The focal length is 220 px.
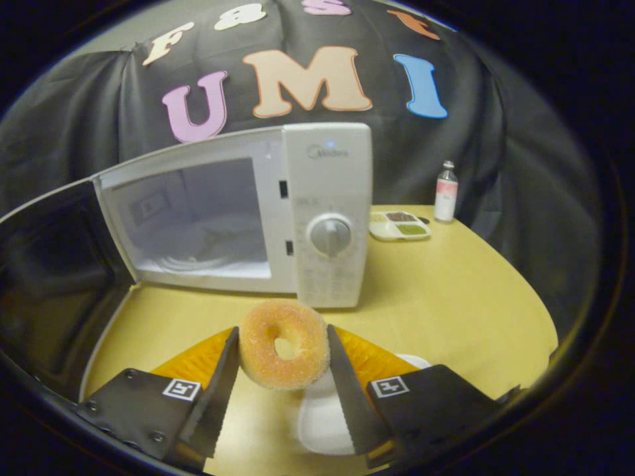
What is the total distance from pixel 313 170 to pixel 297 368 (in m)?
0.18

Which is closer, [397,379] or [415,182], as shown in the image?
[397,379]

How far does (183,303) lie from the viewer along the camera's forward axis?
283mm

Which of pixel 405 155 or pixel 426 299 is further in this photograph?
pixel 405 155

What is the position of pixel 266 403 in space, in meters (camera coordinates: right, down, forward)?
(-0.043, 0.195, 0.151)

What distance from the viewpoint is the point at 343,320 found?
27.0cm

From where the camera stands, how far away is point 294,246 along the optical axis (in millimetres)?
234

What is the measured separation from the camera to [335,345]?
0.12 m

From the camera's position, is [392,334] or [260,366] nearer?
[260,366]

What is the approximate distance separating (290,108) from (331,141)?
19.06 inches

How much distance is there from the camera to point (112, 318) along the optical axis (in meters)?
0.21

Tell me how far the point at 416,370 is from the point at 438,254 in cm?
39.6

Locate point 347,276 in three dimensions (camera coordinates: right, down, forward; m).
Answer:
(0.037, 0.051, 0.249)

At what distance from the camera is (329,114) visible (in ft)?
1.73

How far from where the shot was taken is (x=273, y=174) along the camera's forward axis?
214 millimetres

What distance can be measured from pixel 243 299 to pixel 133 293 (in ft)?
0.79

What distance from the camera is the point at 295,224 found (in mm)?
220
